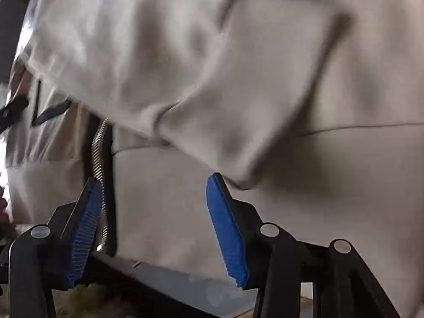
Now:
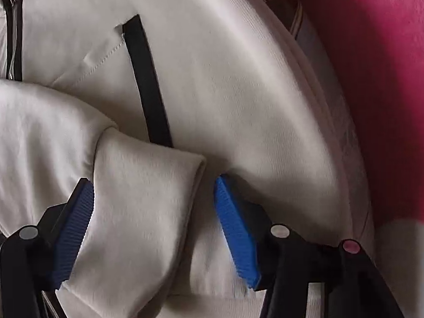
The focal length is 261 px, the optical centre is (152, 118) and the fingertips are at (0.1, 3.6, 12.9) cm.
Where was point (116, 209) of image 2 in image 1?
[245, 49]
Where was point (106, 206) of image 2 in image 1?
[233, 48]
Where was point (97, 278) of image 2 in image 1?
[211, 120]
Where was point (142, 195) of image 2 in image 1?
[280, 34]
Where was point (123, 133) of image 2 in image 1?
out of view
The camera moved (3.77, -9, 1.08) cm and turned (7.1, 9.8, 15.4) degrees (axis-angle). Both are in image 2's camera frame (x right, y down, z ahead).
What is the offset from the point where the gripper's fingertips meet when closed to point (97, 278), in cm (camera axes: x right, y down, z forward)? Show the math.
Match in image 1: (211, 120)
Lens distortion: too large to triangulate
Depth ≈ 14.5 cm
Right of the camera ≈ -3.6 cm
Down from the camera ≈ 10.5 cm
From the fingertips = (right, down, depth) - fingertips = (-3.6, 10.5, 14.5) - (0.1, 3.6, 12.9) = (-3.7, 6.9, 1.6) cm
Is that point where the fingertips would close? no
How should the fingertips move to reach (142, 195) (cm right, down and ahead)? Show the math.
Match in image 1: (280, 34)
Lens distortion: too large to triangulate
Depth ≈ 14.4 cm
Right of the camera = (x - centre x) × depth / focal length = (142 - 152) × 14.4 / 261 = -0.6 cm
Down from the camera = (y - centre y) × depth / focal length = (195 - 118) × 14.4 / 261 = 4.2 cm
From the fingertips = (right, down, depth) - fingertips = (-0.6, 4.2, 14.4) - (0.1, 3.6, 12.9) = (-0.7, 0.6, 1.5) cm
Is that point where the fingertips would close? maybe
